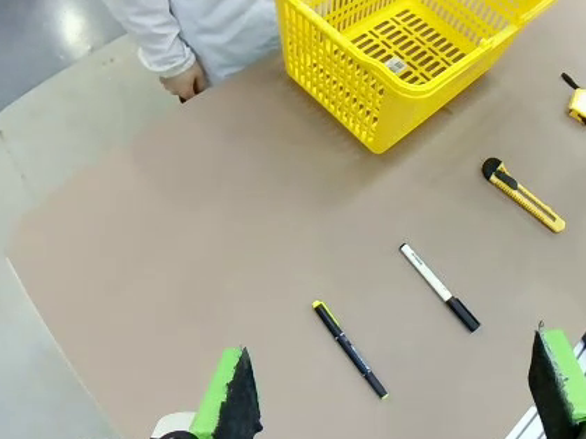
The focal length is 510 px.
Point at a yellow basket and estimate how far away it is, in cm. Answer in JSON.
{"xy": [386, 35], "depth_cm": 77.8}
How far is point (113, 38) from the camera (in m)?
1.820
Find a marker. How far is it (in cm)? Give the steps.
Position in the image: (448, 298)
Endpoints: (402, 247), (476, 328)
Span in pixels = sqrt((476 - 402)^2 + (328 - 247)^2) = 110 px
True span ≈ 13.5 cm
Distance = focal length * true span / span in pixels = 510 * 13.5 / 110 = 62.6 cm
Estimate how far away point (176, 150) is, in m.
0.628
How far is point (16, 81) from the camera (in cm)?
165.0
